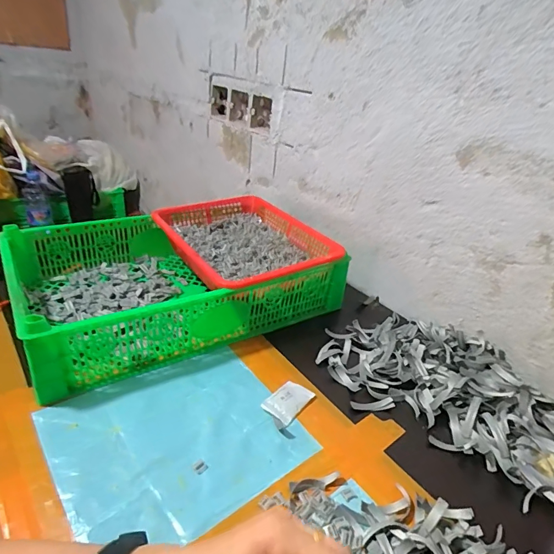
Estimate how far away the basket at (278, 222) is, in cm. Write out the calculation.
Edges: (152, 212), (345, 253)
Real size: about 34.6 cm
Size in the image = sqrt((345 - 152)^2 + (253 - 212)^2) = 197 px
Focal length: about 400 px
Depth = focal length * real size / size in the image = 400 * 34.6 / 197 = 70.3 cm
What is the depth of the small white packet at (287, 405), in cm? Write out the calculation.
Edges: (278, 429), (314, 393)
Real size: about 6.3 cm
Size in the image = sqrt((314 - 278)^2 + (429 - 393)^2) = 51 px
Depth = focal length * real size / size in the image = 400 * 6.3 / 51 = 49.4 cm
